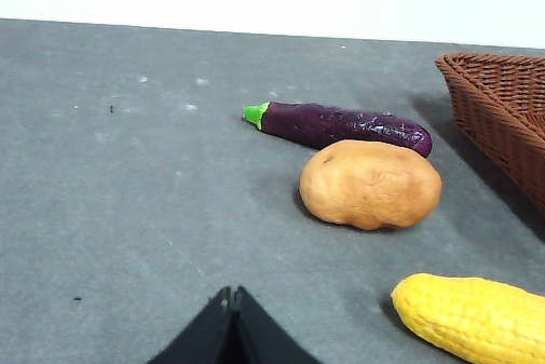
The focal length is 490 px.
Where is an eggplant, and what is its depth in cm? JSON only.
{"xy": [338, 125], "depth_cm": 42.1}
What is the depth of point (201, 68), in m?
0.584
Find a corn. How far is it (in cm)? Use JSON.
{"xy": [489, 328], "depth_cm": 23.7}
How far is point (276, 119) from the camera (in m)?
0.443
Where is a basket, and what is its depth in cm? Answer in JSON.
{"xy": [518, 127], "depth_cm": 37.3}
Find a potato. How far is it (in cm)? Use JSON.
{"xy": [370, 185], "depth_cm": 31.8}
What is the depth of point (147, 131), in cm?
43.9
